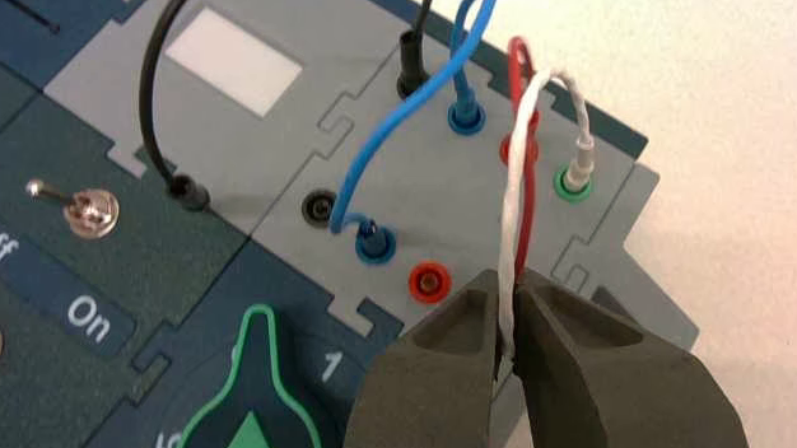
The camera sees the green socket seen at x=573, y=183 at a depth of 7 inches.
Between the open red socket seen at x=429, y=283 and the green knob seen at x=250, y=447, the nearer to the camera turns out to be the green knob.
